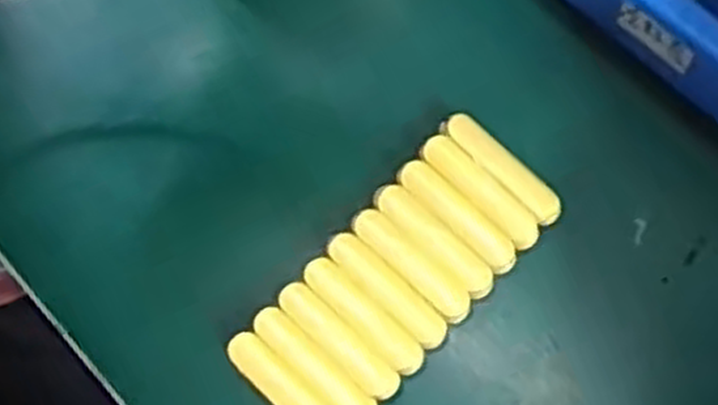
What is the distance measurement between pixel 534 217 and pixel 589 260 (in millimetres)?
36

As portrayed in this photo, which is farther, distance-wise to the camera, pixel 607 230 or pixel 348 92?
pixel 348 92

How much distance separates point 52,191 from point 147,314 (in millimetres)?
79

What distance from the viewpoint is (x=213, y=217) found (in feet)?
1.557

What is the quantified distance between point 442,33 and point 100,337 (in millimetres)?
221

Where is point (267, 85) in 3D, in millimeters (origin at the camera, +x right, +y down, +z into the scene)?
(-47, -60, 497)

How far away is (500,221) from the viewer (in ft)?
1.420

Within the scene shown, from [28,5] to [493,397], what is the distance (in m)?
0.300

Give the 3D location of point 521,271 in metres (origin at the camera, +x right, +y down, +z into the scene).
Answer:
(0.076, 0.032, 0.449)

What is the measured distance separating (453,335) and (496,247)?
47mm

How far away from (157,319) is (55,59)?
0.145m

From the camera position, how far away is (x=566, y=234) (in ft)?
1.466

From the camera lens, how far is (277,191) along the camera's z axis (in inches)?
18.73

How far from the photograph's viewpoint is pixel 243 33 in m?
0.505

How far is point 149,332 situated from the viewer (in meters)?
0.450

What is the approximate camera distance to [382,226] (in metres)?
0.438

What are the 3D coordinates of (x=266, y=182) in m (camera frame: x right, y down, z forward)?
(-0.045, -0.010, 0.478)

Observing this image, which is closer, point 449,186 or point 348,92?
point 449,186

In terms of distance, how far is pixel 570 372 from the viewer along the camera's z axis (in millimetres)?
436

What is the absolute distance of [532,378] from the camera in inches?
17.24

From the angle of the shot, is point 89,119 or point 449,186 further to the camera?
point 89,119
